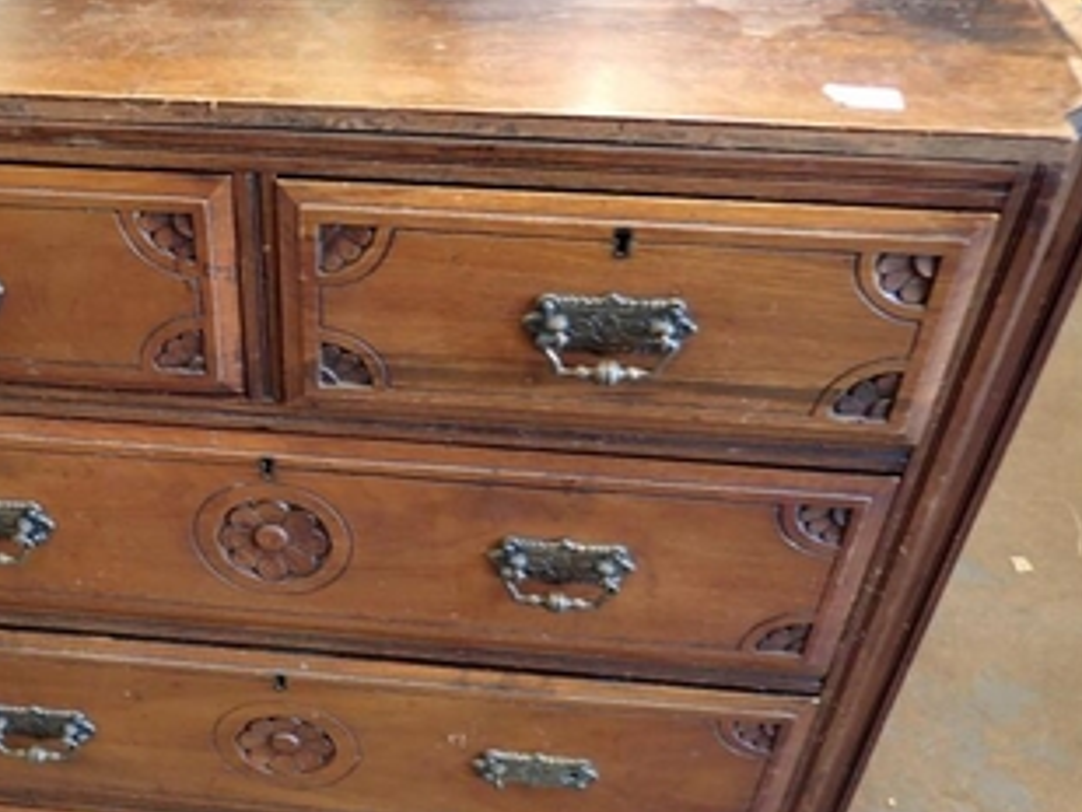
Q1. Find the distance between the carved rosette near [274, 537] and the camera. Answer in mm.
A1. Around 1480 millimeters

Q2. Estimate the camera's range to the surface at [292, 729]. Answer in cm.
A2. Around 161.9 centimeters

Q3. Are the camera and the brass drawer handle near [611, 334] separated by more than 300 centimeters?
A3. No

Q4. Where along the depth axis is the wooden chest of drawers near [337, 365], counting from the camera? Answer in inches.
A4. Around 53.7 inches

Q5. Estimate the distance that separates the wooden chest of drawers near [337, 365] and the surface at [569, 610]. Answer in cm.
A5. Around 28.8 centimeters

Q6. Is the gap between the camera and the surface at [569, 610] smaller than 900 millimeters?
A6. No

